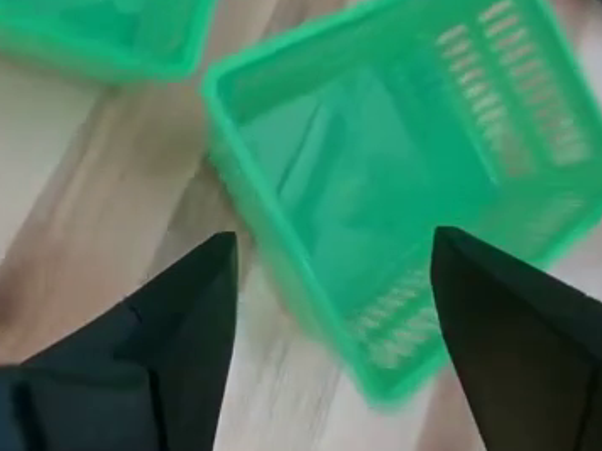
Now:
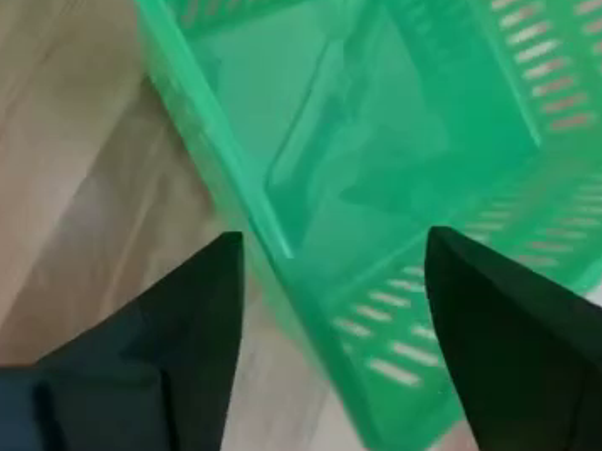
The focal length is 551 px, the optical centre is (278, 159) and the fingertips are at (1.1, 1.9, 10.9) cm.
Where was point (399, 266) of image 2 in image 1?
[394, 277]
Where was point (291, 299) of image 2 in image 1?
[311, 306]
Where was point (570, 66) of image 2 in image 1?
[517, 127]
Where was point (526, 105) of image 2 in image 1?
[486, 157]
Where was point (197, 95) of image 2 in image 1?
[250, 173]
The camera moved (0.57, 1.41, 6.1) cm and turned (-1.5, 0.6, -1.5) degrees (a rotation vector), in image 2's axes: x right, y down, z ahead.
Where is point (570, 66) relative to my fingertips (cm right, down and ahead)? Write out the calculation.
In image 1: (517, 127)
Lens distortion: small
Without the rotation = (517, 127) rotated by (1.5, -0.6, 1.5) degrees = (512, 119)
Parallax in x = 512 - 570 = -58 px
Pixels from centre = 512 - 278 = 234 px
Depth = (focal length · move right - pixels from centre · move ahead) / parallax = (551 · 0.57 - 234 · 6.1) / (-58) = (314.07 - 1427.4) / (-58) = -1113.33 / (-58) = 19.2 cm
Right of the camera = (x - centre x) · depth / focal length = (570 - 278) · 19.2 / 551 = 10.2 cm
Down from the camera = (y - centre y) · depth / focal length = (66 - 159) · 19.2 / 551 = -3.2 cm
Offset = (right, down, depth) - fingertips = (10.2, -3.2, 19.2) - (1.1, 1.9, 10.9) = (9.1, -5.1, 8.3) cm
Would closing now pinch that exact spot? no
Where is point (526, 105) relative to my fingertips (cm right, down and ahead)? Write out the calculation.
In image 1: (486, 157)
Lens distortion: small
Without the rotation = (486, 157) rotated by (1.5, -0.6, 1.5) degrees = (480, 148)
Parallax in x = 480 - 526 = -46 px
Pixels from centre = 480 - 278 = 202 px
Depth = (focal length · move right - pixels from centre · move ahead) / parallax = (551 · 0.57 - 202 · 6.1) / (-46) = (314.07 - 1232.2) / (-46) = -918.13 / (-46) = 20.0 cm
Right of the camera = (x - centre x) · depth / focal length = (526 - 278) · 20.0 / 551 = 9.0 cm
Down from the camera = (y - centre y) · depth / focal length = (105 - 159) · 20.0 / 551 = -2.0 cm
Offset = (right, down, depth) - fingertips = (9.0, -2.0, 20.0) - (1.1, 1.9, 10.9) = (7.9, -3.9, 9.1) cm
Would closing now pinch that exact spot? no
